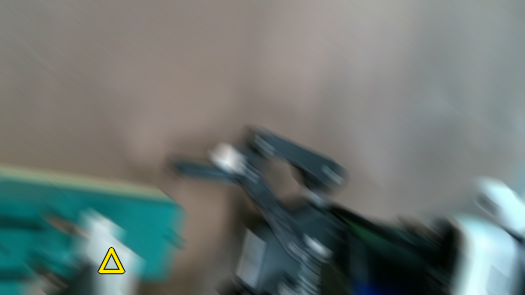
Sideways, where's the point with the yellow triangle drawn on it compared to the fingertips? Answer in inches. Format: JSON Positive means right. {"right_in": -1.4}
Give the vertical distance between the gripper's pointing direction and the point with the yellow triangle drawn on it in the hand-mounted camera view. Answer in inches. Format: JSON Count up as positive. {"up_in": 0.4}
